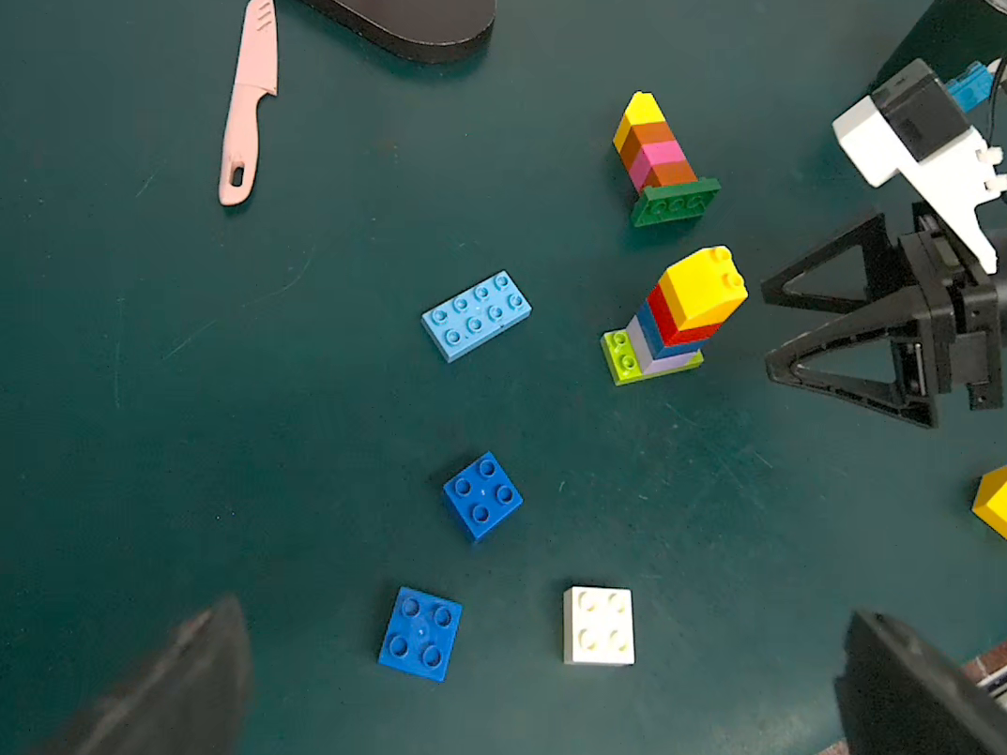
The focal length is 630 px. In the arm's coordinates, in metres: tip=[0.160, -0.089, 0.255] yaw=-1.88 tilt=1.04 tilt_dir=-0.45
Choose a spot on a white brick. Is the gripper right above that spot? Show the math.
White brick: pixel (598, 626)
Where the gripper would land: (430, 697)
Error right in the image ≈ 0.079 m
Error up in the image ≈ 0.027 m
Image right, in the arm's axes = (cos(yaw), sin(yaw)) = (cos(-1.88), sin(-1.88)) = (-0.304, -0.953)
Image up, in the arm's axes = (-sin(yaw), cos(yaw)) = (0.953, -0.304)
Move = error right * image right + error up * image up = 0.079 * (-0.304, -0.953) + 0.027 * (0.953, -0.304) = (0.002, -0.083) m
Goal = tip + move = (0.160, -0.089) + (0.002, -0.083) = (0.162, -0.172) m
Length of the move = sqrt(0.002^2 + (-0.083)^2) = 0.083 m
Lined up (within 0.02 m)? 0.083 >= 0.02, so no
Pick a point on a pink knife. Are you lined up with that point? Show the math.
Pink knife: pixel (250, 98)
Where the gripper would land: (430, 697)
Error right in the image ≈ -0.157 m
Error up in the image ≈ 0.340 m
Image right, in the arm's axes = (cos(yaw), sin(yaw)) = (cos(-1.88), sin(-1.88)) = (-0.304, -0.953)
Image up, in the arm's axes = (-sin(yaw), cos(yaw)) = (0.953, -0.304)
Move = error right * image right + error up * image up = -0.157 * (-0.304, -0.953) + 0.340 * (0.953, -0.304) = (0.372, 0.046) m
Goal = tip + move = (0.160, -0.089) + (0.372, 0.046) = (0.532, -0.043) m
Length of the move = sqrt(0.372^2 + 0.046^2) = 0.375 m
Lined up (within 0.02 m)? 0.375 >= 0.02, so no
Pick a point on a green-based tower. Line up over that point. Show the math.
Green-based tower: pixel (658, 158)
Where the gripper would land: (430, 697)
Error right in the image ≈ 0.133 m
Error up in the image ≈ 0.312 m
Image right, in the arm's axes = (cos(yaw), sin(yaw)) = (cos(-1.88), sin(-1.88)) = (-0.304, -0.953)
Image up, in the arm's axes = (-sin(yaw), cos(yaw)) = (0.953, -0.304)
Move = error right * image right + error up * image up = 0.133 * (-0.304, -0.953) + 0.312 * (0.953, -0.304) = (0.257, -0.222) m
Goal = tip + move = (0.160, -0.089) + (0.257, -0.222) = (0.417, -0.311) m
Length of the move = sqrt(0.257^2 + (-0.222)^2) = 0.340 m
Lined up to begin with (within 0.02 m)? 0.340 >= 0.02, so no
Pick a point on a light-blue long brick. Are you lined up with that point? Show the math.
Light-blue long brick: pixel (477, 314)
Where the gripper would land: (430, 697)
Error right in the image ≈ 0.011 m
Error up in the image ≈ 0.192 m
Image right, in the arm's axes = (cos(yaw), sin(yaw)) = (cos(-1.88), sin(-1.88)) = (-0.304, -0.953)
Image up, in the arm's axes = (-sin(yaw), cos(yaw)) = (0.953, -0.304)
Move = error right * image right + error up * image up = 0.011 * (-0.304, -0.953) + 0.192 * (0.953, -0.304) = (0.180, -0.069) m
Goal = tip + move = (0.160, -0.089) + (0.180, -0.069) = (0.340, -0.158) m
Length of the move = sqrt(0.180^2 + (-0.069)^2) = 0.193 m
Lined up (within 0.02 m)? 0.193 >= 0.02, so no
